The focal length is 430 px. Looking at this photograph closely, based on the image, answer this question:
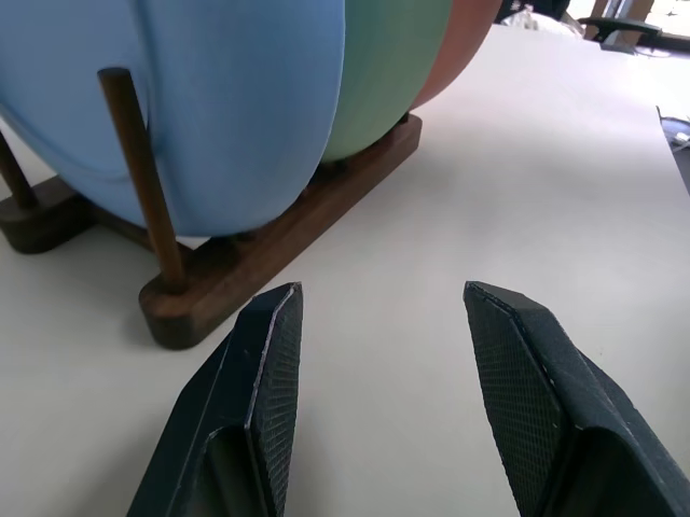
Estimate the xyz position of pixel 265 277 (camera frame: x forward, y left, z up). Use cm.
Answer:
(18.4, 3.4, -0.7)

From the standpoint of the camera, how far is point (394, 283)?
191 mm

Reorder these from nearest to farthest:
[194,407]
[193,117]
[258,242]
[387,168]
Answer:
1. [194,407]
2. [193,117]
3. [258,242]
4. [387,168]

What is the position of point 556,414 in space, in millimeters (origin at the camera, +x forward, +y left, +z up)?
(61, -30, -22)

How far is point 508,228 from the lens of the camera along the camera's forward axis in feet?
0.744

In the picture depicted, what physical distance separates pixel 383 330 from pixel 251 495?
0.110 m

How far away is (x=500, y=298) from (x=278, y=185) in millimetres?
79

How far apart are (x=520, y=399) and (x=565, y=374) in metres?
0.011

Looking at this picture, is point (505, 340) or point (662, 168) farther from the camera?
point (662, 168)

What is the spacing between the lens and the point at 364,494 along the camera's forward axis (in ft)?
0.385

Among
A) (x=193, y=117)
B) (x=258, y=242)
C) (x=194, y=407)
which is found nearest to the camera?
(x=194, y=407)

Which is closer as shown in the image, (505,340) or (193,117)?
(505,340)

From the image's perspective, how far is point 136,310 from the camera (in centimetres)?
17.2

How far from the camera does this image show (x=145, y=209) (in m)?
0.133

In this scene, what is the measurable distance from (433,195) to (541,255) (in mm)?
69

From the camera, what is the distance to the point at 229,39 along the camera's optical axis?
0.100 m

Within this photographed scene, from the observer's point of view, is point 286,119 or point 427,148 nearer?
point 286,119

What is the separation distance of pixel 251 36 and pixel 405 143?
0.180m

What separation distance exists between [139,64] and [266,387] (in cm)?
9.2

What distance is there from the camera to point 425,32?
0.163 m

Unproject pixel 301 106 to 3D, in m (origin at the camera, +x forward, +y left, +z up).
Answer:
(0.113, 0.012, 0.041)

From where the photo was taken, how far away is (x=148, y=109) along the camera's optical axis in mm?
117

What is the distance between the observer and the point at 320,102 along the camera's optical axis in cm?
11.5
